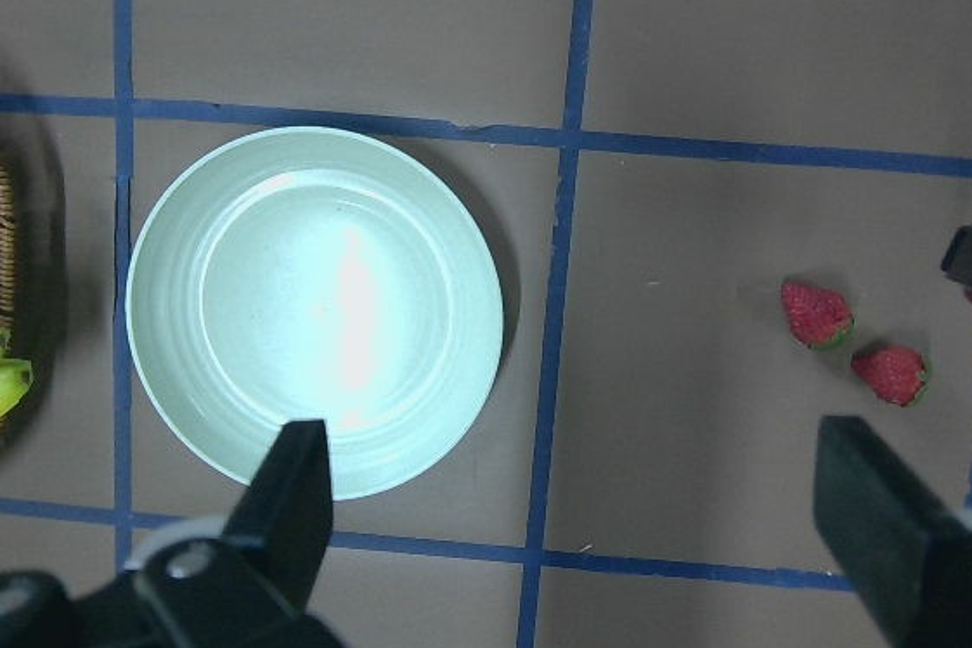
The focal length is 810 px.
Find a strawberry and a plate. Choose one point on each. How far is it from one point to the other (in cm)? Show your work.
Strawberry: pixel (898, 373), depth ~ 40.8 cm
Plate: pixel (312, 276), depth ~ 43.3 cm
Difference in the image plane ~ 30.5 cm
Depth difference = 43.3 - 40.8 = 2.5 cm
Straight-line distance = sqrt(difference in the image plane**2 + depth difference**2) = sqrt(30.5**2 + 2.5**2) = 30.6 cm
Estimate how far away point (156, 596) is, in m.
0.092
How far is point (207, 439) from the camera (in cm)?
43.3
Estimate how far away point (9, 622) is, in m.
0.088
